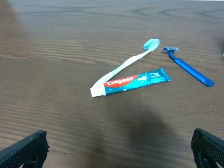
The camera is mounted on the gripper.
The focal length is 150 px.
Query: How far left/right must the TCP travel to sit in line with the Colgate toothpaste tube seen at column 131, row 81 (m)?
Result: Roughly 0.027m right.
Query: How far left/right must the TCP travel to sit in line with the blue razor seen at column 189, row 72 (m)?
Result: Roughly 0.140m right.
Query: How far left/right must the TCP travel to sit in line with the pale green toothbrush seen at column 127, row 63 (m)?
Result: Roughly 0.022m right.
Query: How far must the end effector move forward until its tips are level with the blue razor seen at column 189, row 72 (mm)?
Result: Something like 199mm.
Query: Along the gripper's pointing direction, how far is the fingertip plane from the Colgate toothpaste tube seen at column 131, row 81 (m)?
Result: About 0.171m, forward only.
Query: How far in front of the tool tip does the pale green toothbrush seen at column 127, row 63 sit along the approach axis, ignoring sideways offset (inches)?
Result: 8.9in forward.
